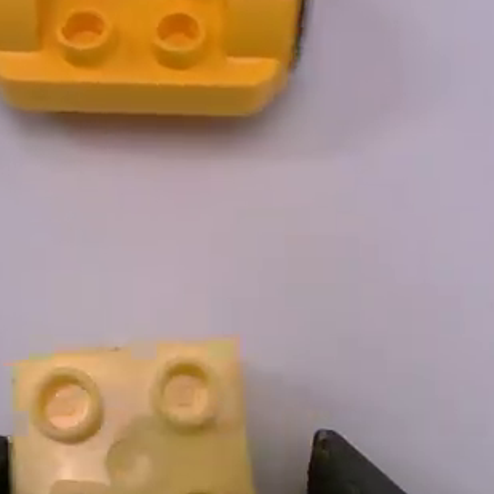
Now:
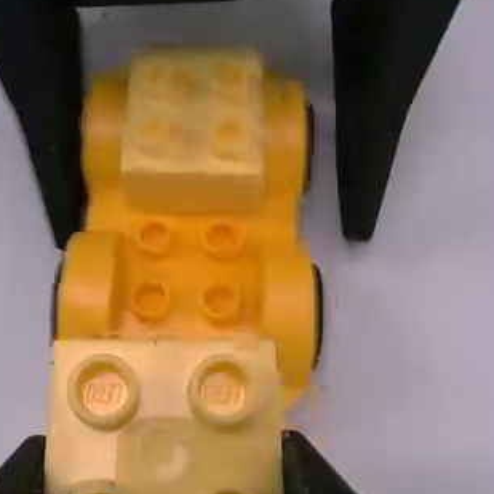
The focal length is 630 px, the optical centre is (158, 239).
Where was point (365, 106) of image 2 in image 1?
moved
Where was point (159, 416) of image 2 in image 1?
moved
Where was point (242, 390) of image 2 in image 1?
moved
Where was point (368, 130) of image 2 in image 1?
moved
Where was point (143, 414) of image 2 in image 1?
moved
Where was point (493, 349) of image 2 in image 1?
out of view
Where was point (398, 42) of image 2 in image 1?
out of view
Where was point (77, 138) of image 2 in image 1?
out of view
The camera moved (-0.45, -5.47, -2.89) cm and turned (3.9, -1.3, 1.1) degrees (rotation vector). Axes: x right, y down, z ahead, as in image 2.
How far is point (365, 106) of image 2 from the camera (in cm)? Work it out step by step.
Same point in image 1: it moved, so can't triangulate
Depth by eye ≈ 14.2 cm
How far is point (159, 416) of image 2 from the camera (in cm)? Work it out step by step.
Same point in image 1: it moved, so can't triangulate
Depth by eye ≈ 8.5 cm
